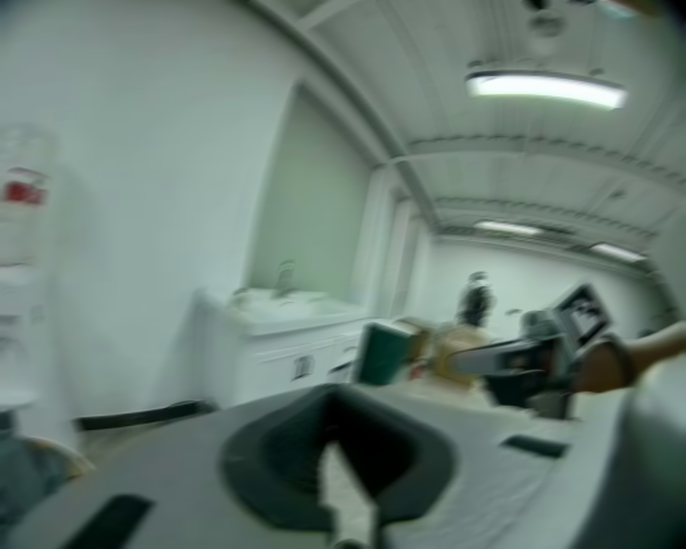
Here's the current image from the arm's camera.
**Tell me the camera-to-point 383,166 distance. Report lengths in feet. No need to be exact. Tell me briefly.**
From the lens, point 383,166 is about 8 feet away.

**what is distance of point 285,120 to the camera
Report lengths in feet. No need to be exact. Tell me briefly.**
Point 285,120 lies at roughly 4 feet from the camera.

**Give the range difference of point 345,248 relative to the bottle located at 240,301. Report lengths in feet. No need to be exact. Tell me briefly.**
How much farther point 345,248 is than the bottle located at 240,301 from the camera: 5 feet.

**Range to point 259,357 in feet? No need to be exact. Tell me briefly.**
The distance from the camera to point 259,357 is 2 feet.

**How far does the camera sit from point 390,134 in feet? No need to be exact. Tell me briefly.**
From where the picture was taken, point 390,134 is about 7 feet away.

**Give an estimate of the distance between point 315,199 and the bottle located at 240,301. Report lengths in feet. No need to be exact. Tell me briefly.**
distance from point 315,199 to the bottle located at 240,301 is roughly 4 feet

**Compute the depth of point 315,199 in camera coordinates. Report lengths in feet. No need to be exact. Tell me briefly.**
The distance between the lens and point 315,199 is 5 feet.

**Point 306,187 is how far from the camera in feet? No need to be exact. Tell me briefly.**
Point 306,187 is at a depth of 5 feet.

